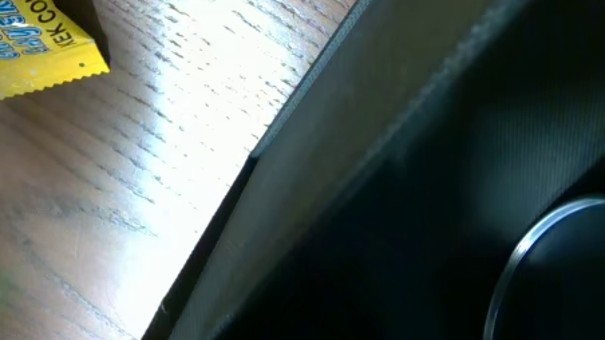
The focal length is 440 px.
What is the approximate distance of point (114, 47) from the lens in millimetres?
128

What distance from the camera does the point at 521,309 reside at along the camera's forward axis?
127 millimetres

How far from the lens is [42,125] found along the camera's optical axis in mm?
148

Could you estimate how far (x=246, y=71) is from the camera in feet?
0.41

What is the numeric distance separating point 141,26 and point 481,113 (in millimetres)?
100

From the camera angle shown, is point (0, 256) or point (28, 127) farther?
point (0, 256)

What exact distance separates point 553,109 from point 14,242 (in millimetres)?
203

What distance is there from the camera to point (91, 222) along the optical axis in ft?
0.55

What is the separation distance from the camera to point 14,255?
0.18m

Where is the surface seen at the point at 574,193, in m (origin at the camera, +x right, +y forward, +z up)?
(0.080, 0.125, -0.007)

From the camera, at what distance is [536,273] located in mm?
126

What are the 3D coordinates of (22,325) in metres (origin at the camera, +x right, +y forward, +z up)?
(-0.131, 0.210, -0.073)

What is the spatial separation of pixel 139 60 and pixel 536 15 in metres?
0.11

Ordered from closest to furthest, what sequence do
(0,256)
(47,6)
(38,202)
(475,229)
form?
(47,6)
(475,229)
(38,202)
(0,256)

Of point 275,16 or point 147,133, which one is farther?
point 147,133

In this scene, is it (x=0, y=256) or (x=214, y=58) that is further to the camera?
(x=0, y=256)

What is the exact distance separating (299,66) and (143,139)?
0.06 metres

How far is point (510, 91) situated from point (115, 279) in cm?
16.2

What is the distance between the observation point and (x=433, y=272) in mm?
143

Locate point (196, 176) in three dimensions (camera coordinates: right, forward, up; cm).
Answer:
(-3.6, 14.7, -0.2)

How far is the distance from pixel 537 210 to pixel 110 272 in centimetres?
15.9

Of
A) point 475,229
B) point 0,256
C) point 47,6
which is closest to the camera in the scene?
point 47,6

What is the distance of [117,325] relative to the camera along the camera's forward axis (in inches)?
7.77
